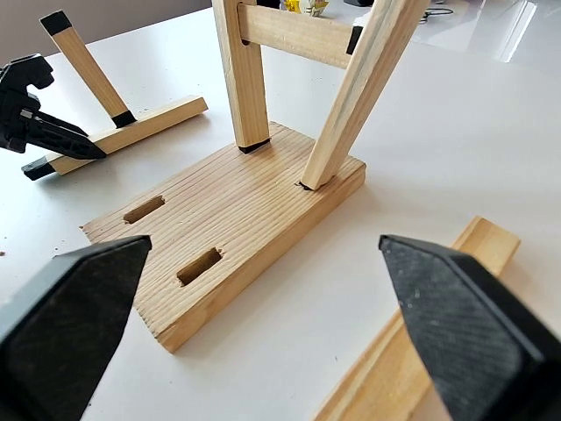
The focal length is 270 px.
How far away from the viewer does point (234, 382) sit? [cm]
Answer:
Roughly 15.8 cm from the viewpoint.
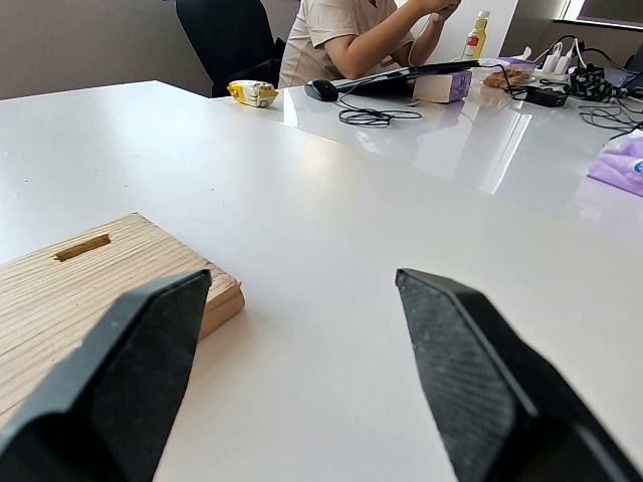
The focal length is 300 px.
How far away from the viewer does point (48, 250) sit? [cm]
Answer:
Roughly 21.5 cm from the viewpoint.
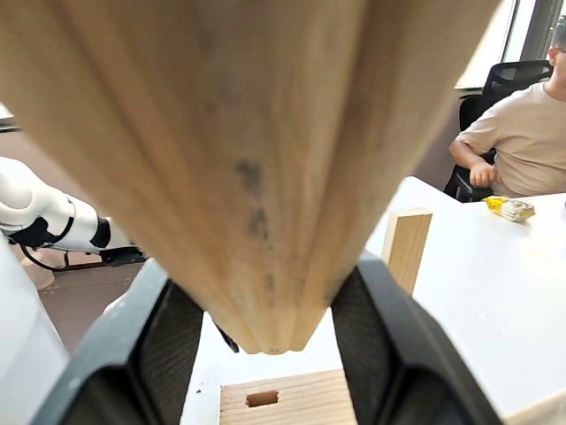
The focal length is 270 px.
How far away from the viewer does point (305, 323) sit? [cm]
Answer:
Roughly 8.8 cm from the viewpoint.
